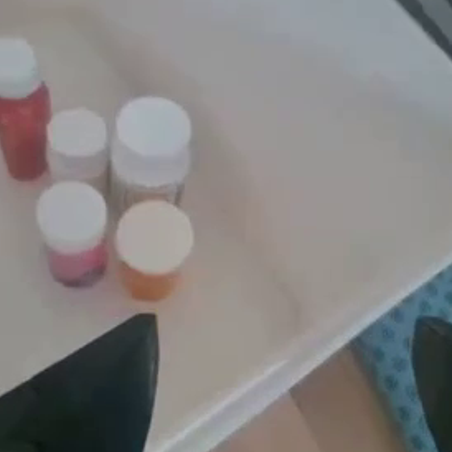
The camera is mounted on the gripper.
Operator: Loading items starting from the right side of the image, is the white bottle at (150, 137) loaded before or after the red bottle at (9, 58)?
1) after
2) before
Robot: 2)
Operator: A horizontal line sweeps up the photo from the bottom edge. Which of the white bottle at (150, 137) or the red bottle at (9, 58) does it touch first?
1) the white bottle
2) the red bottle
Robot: 1)
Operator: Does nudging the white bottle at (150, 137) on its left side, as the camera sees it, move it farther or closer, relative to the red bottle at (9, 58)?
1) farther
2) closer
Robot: 1)
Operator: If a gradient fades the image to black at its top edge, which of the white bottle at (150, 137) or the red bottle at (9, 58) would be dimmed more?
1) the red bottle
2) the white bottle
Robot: 1)
